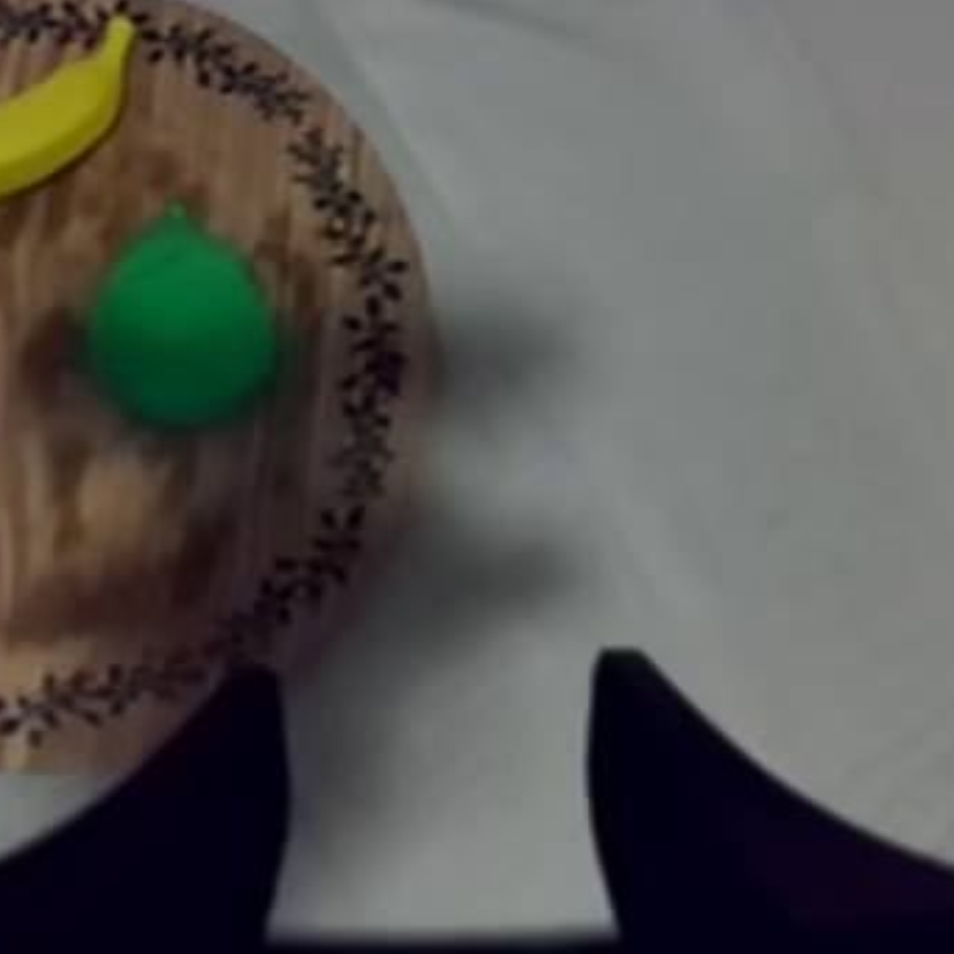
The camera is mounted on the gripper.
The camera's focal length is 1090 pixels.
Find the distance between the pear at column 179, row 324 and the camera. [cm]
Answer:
34.1
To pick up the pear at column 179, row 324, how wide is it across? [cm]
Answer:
6.6
